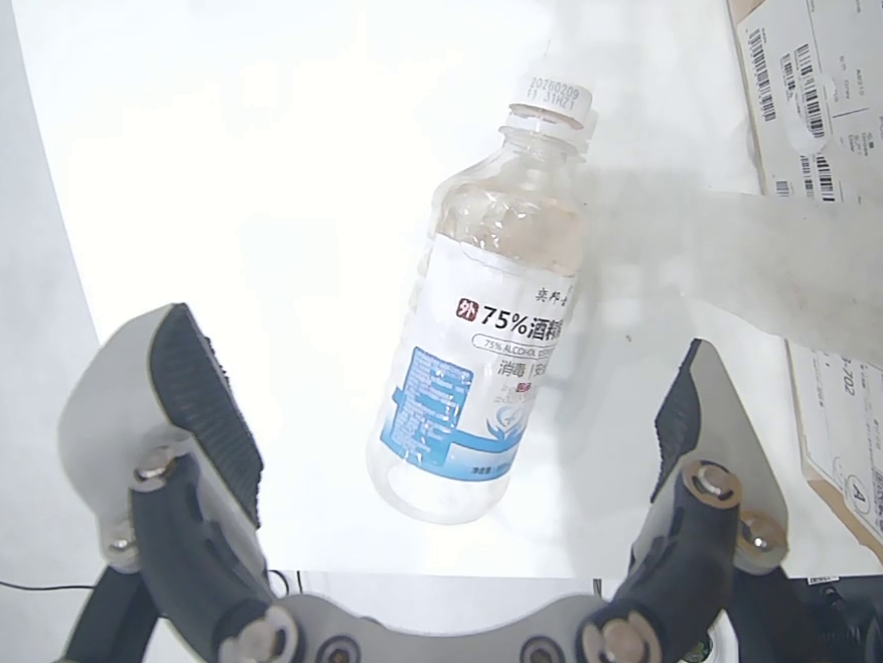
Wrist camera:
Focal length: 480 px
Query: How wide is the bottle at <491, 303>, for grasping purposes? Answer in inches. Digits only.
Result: 2.3
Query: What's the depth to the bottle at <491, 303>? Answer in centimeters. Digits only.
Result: 17.0
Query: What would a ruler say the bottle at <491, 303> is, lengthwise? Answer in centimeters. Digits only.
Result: 17.3
